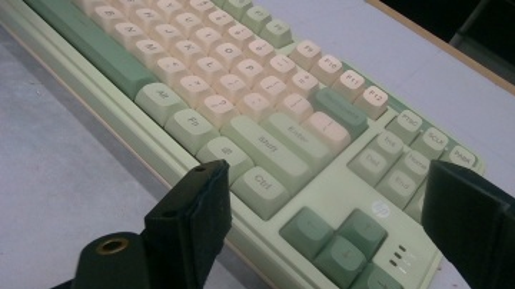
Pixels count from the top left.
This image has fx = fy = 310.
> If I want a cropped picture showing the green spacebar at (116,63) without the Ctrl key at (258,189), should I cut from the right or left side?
Right.
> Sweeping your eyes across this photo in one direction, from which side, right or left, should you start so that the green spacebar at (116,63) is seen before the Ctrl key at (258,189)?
Left.
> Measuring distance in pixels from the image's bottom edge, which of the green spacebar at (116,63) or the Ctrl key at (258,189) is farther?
The green spacebar.
